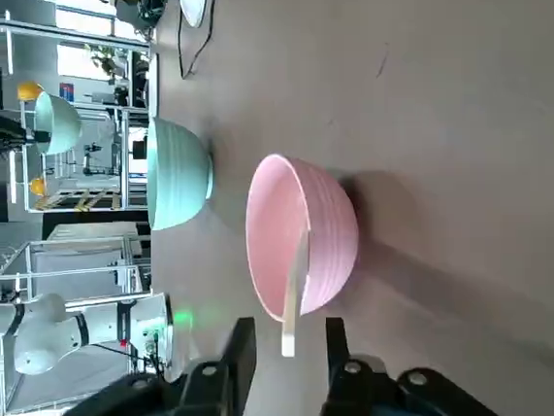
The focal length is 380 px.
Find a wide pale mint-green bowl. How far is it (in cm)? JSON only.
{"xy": [179, 169], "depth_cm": 59.7}
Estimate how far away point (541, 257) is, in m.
0.160
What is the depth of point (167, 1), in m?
1.168
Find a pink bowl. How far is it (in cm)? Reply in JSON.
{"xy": [275, 206], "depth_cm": 32.2}
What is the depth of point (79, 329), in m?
1.054
